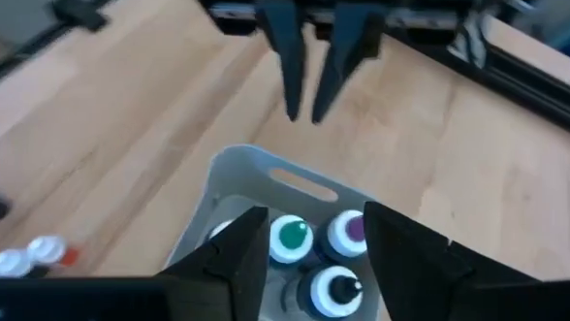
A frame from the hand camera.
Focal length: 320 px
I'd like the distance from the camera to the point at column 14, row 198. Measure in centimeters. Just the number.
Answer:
25
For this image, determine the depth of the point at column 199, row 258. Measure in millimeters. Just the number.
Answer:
66
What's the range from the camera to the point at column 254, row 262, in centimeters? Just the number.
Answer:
8
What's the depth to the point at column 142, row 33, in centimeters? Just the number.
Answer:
36
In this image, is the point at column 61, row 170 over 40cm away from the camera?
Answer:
No
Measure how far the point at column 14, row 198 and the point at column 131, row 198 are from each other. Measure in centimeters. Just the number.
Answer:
9
